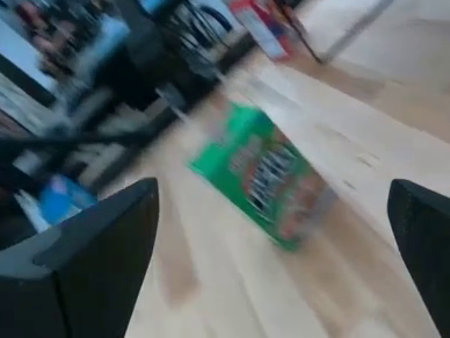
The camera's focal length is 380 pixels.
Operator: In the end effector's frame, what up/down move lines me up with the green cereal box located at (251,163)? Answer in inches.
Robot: 3.0 inches down
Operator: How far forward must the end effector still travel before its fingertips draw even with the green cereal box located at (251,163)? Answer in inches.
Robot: 7.2 inches
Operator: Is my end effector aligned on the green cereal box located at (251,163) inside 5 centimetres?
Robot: No
